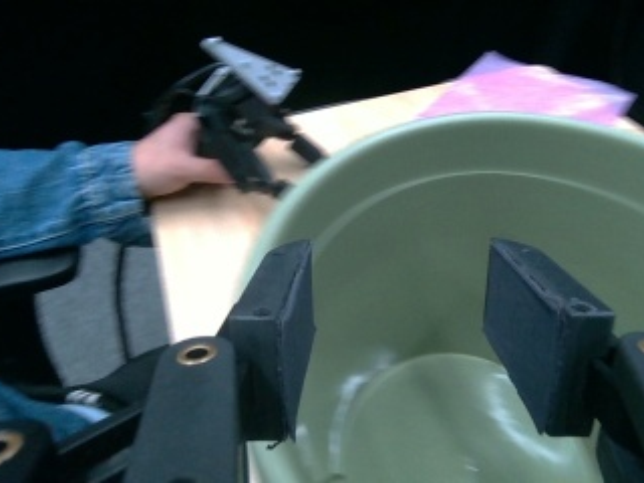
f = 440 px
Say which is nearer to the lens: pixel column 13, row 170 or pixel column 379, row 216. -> pixel column 379, row 216
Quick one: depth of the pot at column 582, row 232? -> 8.0 inches
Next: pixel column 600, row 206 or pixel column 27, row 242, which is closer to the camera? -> pixel column 600, row 206
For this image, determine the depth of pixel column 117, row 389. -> 16.2 inches
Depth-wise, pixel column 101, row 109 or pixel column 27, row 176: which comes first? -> pixel column 27, row 176
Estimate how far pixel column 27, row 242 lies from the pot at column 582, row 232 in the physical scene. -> 16.8 inches
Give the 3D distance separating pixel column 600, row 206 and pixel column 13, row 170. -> 17.7 inches
